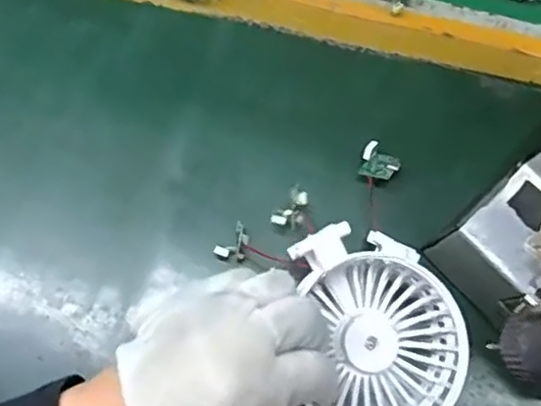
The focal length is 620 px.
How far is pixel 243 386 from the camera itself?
0.265 m

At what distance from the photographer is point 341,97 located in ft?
1.417

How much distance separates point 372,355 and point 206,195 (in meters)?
0.152

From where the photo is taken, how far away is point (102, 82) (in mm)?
436

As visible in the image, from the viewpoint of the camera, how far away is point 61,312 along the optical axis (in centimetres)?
39.0

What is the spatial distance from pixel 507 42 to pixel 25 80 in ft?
1.129

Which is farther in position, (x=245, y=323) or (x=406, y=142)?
(x=406, y=142)

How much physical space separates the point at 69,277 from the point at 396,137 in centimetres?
23.3

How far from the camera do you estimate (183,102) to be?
0.434 metres

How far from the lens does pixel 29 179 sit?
0.415 meters

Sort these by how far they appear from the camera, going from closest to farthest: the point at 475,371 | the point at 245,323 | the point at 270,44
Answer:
the point at 245,323
the point at 475,371
the point at 270,44

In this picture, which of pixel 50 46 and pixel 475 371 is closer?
pixel 475 371

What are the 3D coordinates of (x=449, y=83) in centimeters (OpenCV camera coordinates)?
(12.7, -8.4, 43.5)

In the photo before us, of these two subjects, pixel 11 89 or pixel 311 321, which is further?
pixel 11 89

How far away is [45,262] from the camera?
0.400 meters

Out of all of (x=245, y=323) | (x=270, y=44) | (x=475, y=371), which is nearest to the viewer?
(x=245, y=323)

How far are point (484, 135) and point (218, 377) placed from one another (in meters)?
0.257

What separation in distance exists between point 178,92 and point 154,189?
2.84 inches

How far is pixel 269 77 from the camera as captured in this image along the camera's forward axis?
1.431 ft

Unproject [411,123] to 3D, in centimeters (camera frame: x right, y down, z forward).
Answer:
(9.7, -5.5, 42.8)

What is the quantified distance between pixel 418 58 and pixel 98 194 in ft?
0.793

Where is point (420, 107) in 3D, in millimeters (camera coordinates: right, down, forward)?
(105, -67, 431)

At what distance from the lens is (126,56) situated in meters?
0.440
